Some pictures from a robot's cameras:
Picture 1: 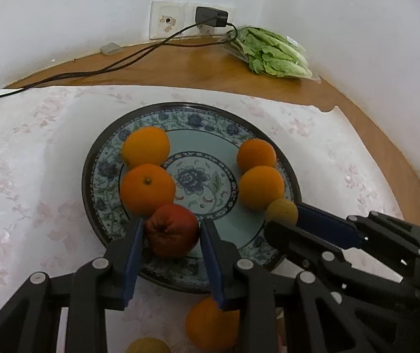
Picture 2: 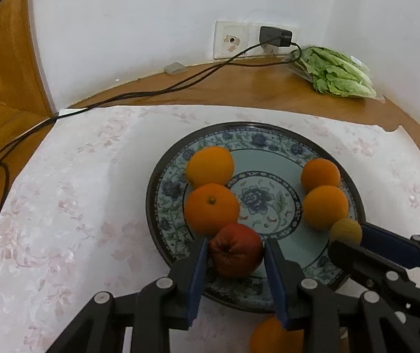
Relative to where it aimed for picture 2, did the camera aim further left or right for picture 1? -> Right.
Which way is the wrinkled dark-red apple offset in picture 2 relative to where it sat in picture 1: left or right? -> Right.
